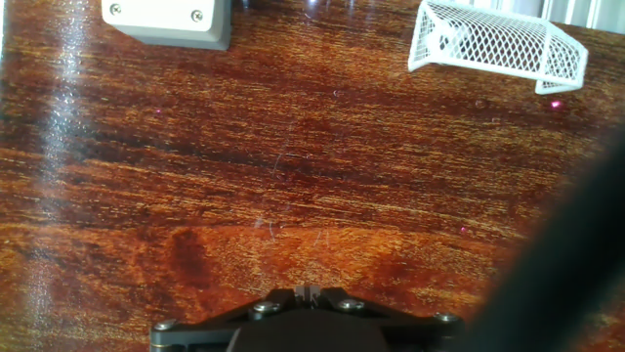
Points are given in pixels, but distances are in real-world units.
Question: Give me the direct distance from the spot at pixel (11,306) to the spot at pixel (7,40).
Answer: 22.3 centimeters.

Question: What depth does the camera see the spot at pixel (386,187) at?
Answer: 38.0 centimeters.

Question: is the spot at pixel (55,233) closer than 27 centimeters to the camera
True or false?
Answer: False.

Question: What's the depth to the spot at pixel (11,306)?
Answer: 37.8 centimeters.

